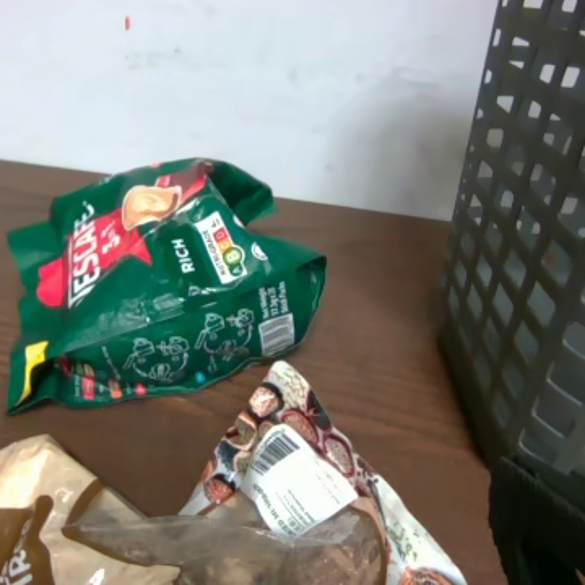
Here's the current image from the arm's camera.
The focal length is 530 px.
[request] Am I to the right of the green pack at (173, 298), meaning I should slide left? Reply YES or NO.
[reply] YES.
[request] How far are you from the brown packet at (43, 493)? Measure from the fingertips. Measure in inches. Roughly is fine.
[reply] roughly 6 inches
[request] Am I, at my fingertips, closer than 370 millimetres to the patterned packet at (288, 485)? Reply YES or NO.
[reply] YES.
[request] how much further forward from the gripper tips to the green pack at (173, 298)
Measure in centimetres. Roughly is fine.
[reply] Looks like 20 centimetres.
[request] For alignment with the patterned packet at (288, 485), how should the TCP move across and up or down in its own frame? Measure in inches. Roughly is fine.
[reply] Shift 1 inch right and 4 inches down.
